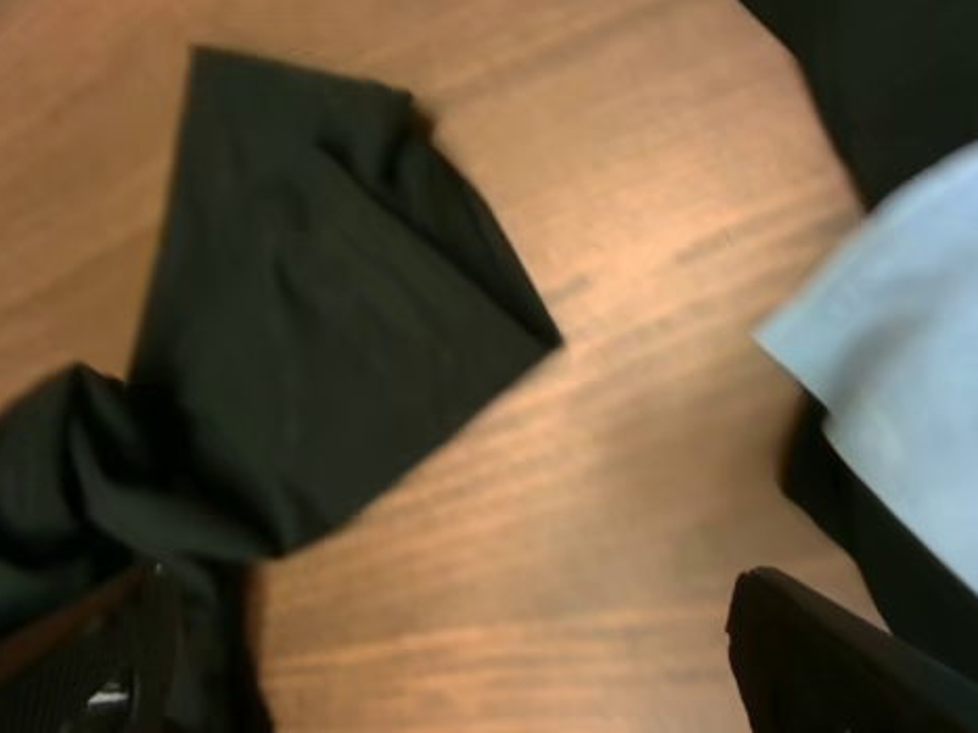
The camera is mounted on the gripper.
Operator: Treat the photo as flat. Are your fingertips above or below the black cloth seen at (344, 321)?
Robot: below
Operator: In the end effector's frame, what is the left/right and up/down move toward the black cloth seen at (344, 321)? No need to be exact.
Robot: left 5 centimetres and down 4 centimetres
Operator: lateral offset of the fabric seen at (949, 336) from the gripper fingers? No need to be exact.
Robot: right 14 centimetres
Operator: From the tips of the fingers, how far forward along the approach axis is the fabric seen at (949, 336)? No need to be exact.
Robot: 11 centimetres
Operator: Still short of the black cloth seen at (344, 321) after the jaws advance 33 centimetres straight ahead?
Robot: no
